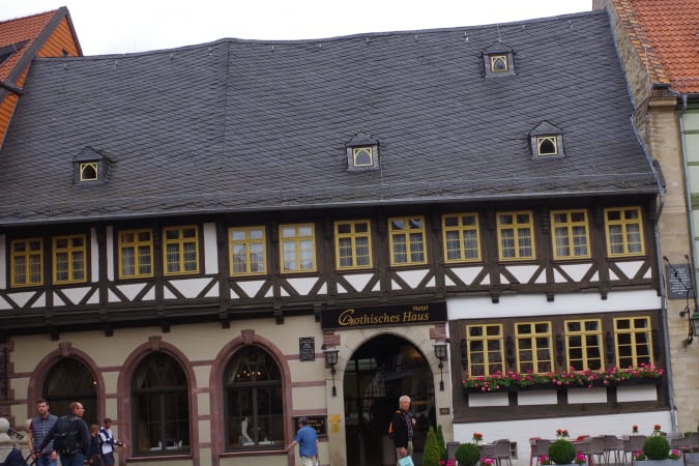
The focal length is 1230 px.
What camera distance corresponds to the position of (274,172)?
28.8 m

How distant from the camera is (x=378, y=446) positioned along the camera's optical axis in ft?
101

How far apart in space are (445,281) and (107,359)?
791cm

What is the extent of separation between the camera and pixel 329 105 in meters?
31.3

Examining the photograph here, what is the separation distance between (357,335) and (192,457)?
463cm

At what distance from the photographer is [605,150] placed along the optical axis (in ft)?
93.4

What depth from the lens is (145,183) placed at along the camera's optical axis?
28.9 meters

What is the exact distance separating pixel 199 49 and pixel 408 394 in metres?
11.3

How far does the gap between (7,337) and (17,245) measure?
2108mm

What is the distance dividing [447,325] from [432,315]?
0.42 m

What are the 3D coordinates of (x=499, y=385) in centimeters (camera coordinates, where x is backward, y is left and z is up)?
(-2689, -331, -336)

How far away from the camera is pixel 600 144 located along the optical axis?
2869cm

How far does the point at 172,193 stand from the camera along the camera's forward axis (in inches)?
1114

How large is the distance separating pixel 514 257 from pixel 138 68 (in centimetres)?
1229

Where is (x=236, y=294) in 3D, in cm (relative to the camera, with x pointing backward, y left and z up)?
(-2784, 254, -139)

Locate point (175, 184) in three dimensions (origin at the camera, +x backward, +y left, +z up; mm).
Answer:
(-28666, 4026, 1115)

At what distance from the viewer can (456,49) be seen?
32.8 metres

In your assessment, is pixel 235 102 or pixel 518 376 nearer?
pixel 518 376

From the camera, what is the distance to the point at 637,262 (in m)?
27.6
